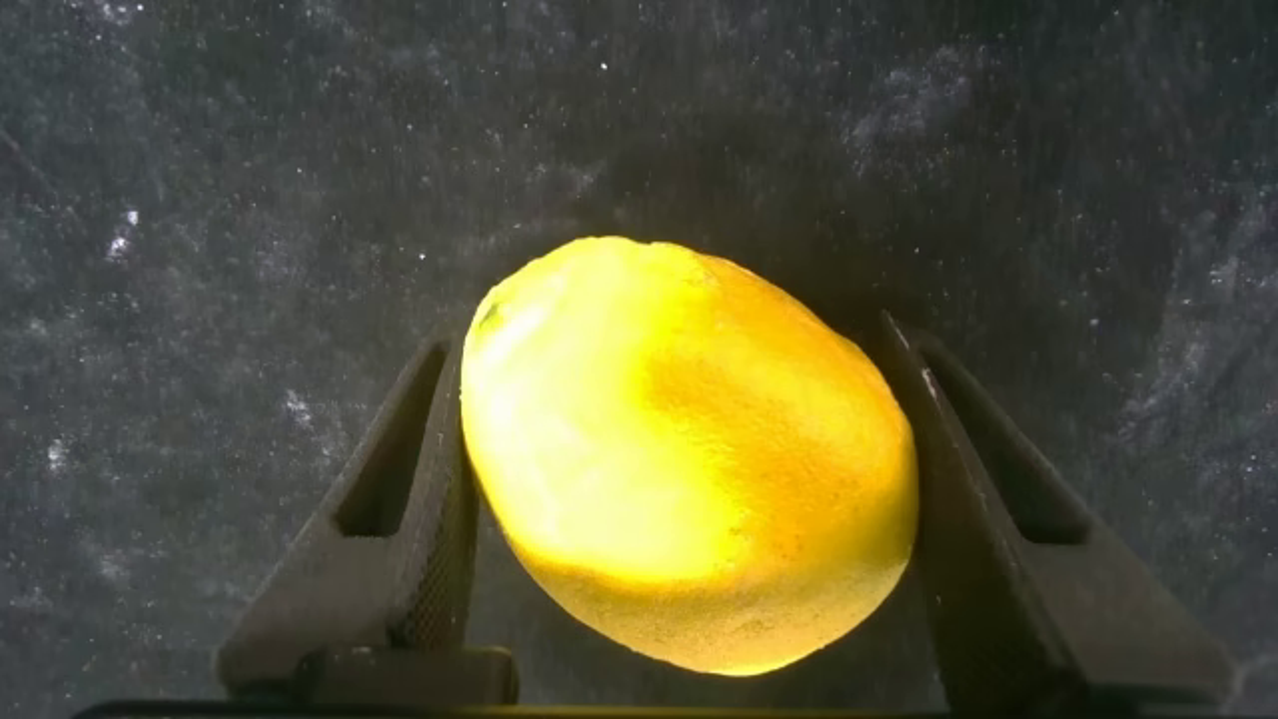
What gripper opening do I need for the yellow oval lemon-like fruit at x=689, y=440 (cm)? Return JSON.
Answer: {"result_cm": 7.2}
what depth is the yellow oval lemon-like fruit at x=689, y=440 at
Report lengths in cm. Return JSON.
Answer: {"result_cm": 8.1}
